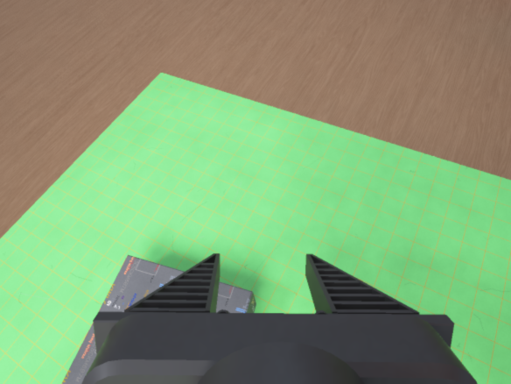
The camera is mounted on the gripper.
- vertical TCP jog to the surface at (27,293) in wrist frame: 6.1cm down
- side shift to align with the surface at (482,219): 16.2cm to the right
- the surface at (446,210) relative to gripper: 14.0cm to the right, 0.1cm up and 8.4cm forward
- left or right from the jaws to the surface at (27,293): left
- the surface at (27,293) forward offset from the jaw tips along the gripper's axis: 6.7cm
- end effector to the surface at (482,219) axial: 7.6cm
